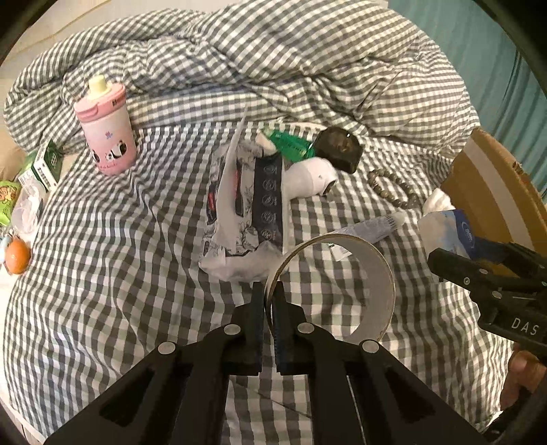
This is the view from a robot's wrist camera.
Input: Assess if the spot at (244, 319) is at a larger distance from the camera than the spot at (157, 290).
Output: no
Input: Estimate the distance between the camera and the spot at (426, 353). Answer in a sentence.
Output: I'd say 14.0 centimetres.
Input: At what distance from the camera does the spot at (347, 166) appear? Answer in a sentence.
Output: It's about 27.0 centimetres away.
